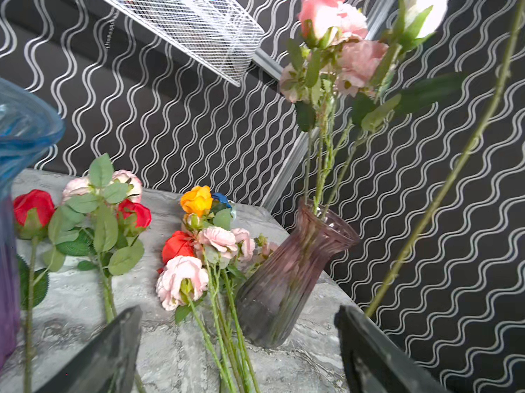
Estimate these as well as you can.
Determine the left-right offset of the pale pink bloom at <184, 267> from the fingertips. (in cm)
left 8.0

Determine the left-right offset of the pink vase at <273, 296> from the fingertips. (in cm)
right 5.1

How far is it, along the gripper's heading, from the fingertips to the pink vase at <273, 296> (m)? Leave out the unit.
0.187

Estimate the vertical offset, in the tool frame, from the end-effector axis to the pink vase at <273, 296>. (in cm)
down 19.1

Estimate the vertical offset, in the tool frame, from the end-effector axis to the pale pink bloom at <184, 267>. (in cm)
down 15.5

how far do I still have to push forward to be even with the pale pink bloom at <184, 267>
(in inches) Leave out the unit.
8.1

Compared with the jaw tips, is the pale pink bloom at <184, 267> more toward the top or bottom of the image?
top

